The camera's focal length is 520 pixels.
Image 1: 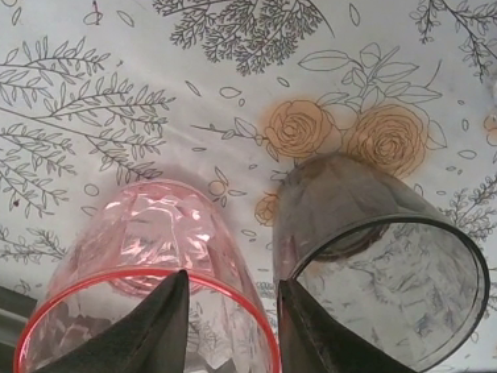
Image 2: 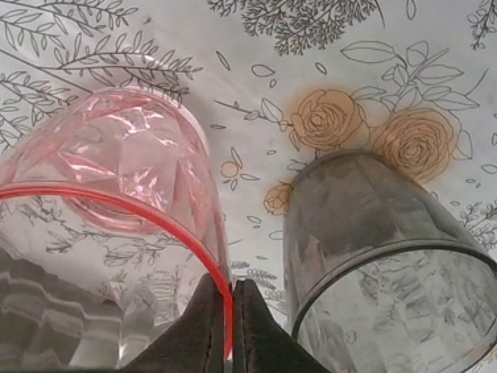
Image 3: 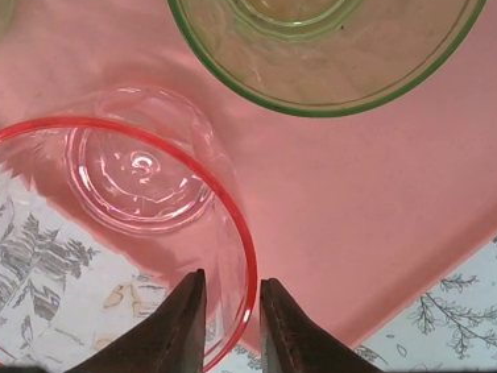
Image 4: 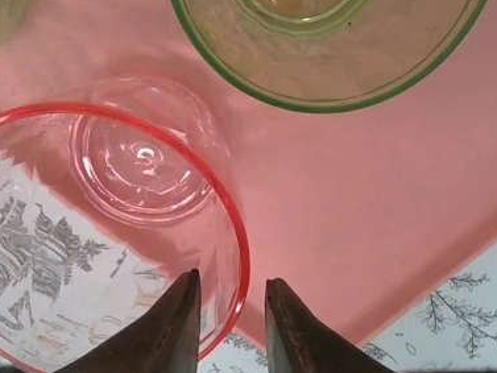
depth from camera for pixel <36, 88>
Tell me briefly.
The camera is 8.0 inches from pixel <36, 88>.
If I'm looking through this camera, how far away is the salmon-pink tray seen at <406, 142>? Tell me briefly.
Approximately 8.3 inches.
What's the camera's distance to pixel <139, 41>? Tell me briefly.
Its depth is about 7.7 inches.
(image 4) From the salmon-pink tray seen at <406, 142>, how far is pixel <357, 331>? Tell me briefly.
Around 3.6 inches.
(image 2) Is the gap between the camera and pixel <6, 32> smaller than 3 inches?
No.
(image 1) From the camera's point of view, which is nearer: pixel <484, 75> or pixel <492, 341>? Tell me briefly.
It looks like pixel <484, 75> is nearer.
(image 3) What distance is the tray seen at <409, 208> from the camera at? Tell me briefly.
Looks like 8.8 inches.
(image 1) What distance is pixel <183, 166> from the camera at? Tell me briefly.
It's 9.0 inches away.
